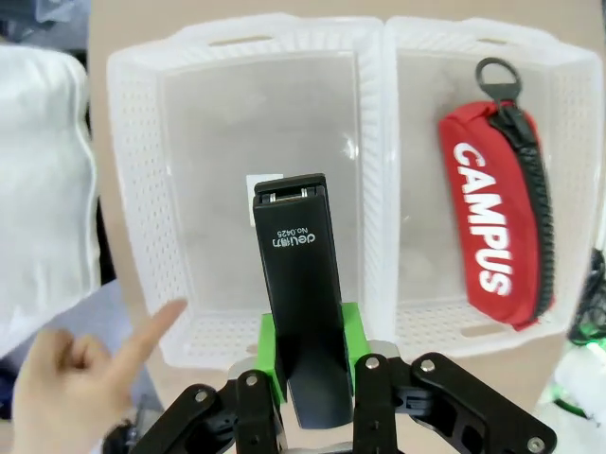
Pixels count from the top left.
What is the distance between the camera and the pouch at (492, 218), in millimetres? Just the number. 276
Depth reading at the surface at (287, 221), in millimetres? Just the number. 122
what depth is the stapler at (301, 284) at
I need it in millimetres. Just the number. 126
